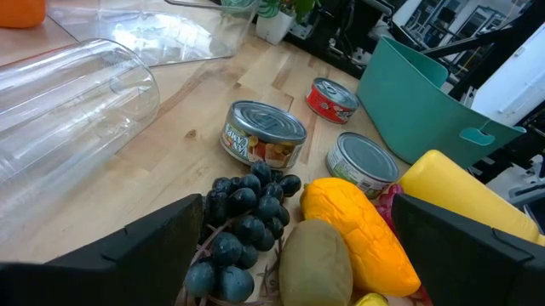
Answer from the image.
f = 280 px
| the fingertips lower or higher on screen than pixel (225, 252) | higher |
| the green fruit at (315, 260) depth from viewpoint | 17.6 cm |
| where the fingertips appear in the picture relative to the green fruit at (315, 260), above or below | above |
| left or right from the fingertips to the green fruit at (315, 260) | right |
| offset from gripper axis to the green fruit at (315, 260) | right 1.6 cm / down 6.7 cm |
